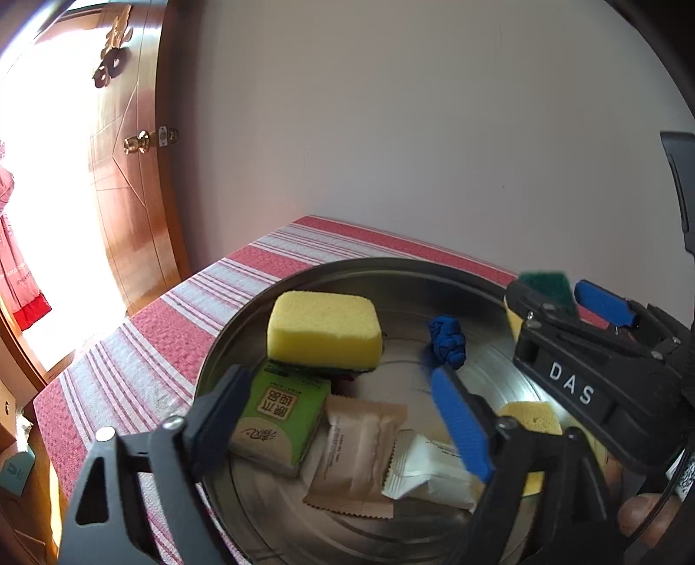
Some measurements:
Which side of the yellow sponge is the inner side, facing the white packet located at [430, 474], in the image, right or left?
Right.
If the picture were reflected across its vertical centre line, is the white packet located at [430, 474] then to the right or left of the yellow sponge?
Left.
